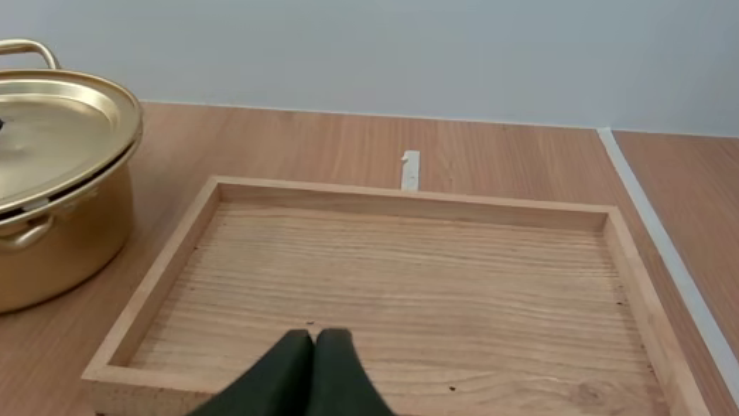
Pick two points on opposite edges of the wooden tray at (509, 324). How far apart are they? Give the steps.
Physical size ≈ 25.9 cm
Edges: (136, 293), (677, 344)
Apparent size = √((677 − 136)² + (344 − 293)²) = 543 px
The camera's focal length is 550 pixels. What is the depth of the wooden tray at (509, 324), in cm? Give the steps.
Depth = focal length × physical size / apparent size = 550 × 25.9 / 543 = 26.2 cm
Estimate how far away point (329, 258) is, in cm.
31.7
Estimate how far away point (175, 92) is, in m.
0.490
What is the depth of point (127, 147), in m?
0.291
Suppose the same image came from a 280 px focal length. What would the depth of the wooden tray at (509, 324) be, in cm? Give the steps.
Depth = focal length × physical size / apparent size = 280 × 25.9 / 543 = 13.4 cm
